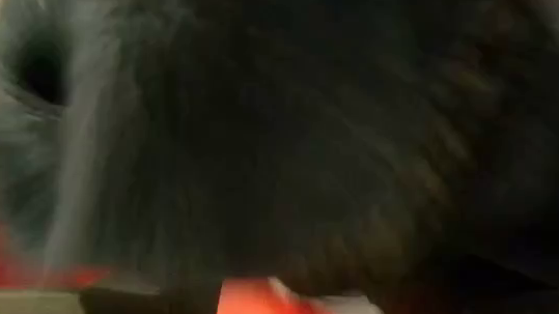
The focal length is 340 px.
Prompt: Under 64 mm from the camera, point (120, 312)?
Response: Yes.

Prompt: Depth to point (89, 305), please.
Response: 34 mm.

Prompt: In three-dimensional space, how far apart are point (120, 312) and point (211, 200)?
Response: 29 mm.

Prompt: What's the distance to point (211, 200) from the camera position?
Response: 66 mm.

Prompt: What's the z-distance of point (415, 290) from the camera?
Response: 73 mm.

